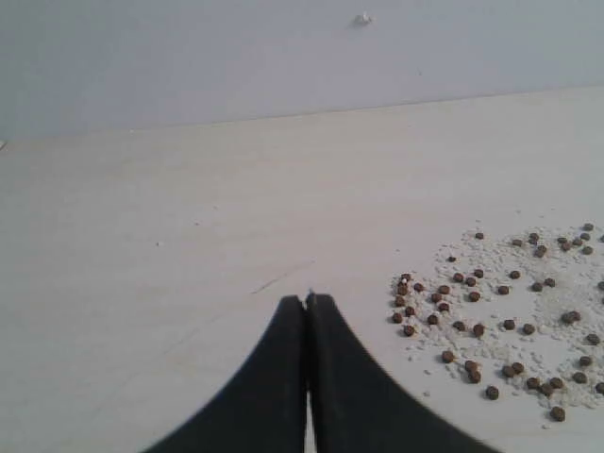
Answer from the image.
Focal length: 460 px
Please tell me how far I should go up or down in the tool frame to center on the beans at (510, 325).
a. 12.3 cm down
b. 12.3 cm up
a
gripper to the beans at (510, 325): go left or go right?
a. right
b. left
a
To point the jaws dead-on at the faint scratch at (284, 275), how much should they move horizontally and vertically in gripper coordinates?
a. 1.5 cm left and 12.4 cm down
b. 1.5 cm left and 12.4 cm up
a
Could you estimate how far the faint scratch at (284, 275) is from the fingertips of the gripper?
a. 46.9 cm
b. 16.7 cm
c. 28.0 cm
c
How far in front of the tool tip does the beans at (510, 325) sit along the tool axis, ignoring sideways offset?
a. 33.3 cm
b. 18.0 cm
b
